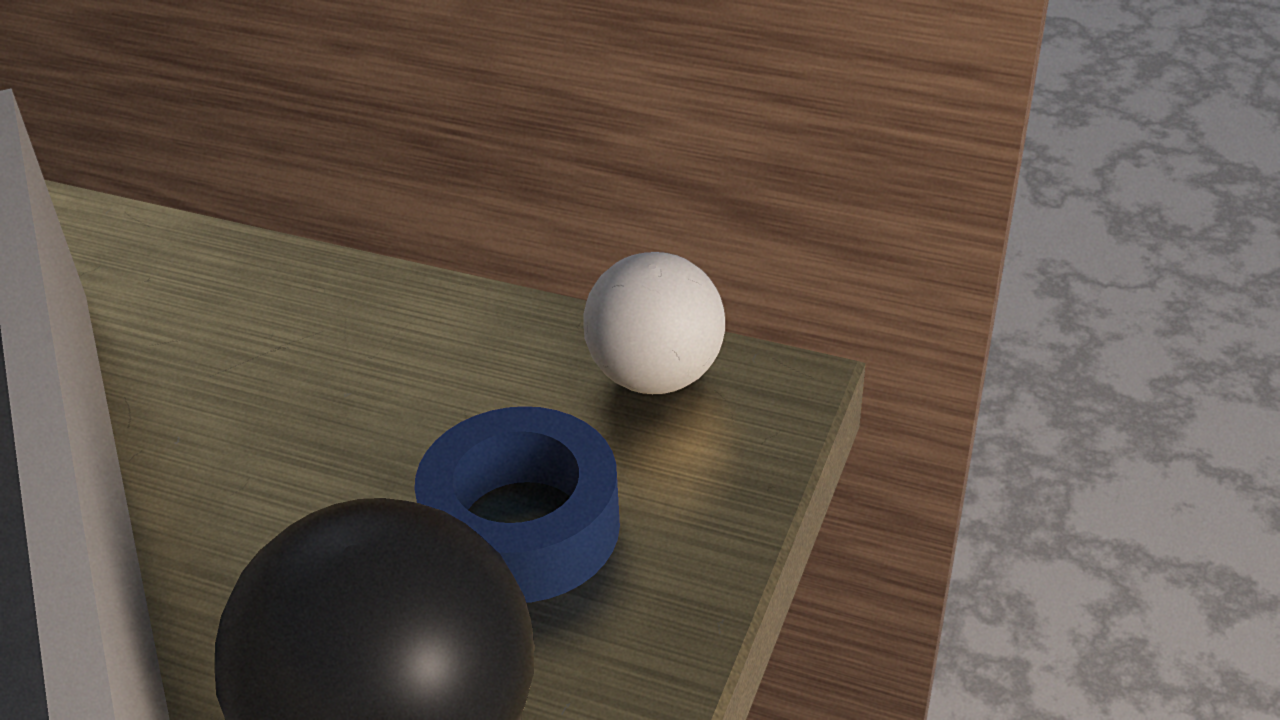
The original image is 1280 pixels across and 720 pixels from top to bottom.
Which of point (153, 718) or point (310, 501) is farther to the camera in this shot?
point (310, 501)

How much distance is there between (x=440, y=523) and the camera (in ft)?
1.003

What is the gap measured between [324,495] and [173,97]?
52.5 cm

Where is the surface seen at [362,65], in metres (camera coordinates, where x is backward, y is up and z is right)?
(-0.782, 0.156, -0.147)

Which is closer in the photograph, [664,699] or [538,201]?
[664,699]

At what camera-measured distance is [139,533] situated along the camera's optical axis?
0.387 m

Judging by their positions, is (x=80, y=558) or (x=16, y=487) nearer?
(x=80, y=558)

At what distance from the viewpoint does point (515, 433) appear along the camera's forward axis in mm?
384

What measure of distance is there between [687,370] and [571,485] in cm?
4.5

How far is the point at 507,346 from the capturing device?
1.439 feet

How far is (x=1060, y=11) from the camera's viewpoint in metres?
1.876

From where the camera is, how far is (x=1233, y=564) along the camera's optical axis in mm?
1191

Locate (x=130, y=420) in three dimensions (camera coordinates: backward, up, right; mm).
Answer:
(-419, -17, -145)

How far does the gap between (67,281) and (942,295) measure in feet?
1.485

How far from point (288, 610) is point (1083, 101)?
1.584 metres

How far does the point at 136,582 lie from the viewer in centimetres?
35.9

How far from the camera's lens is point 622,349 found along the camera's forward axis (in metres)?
0.398
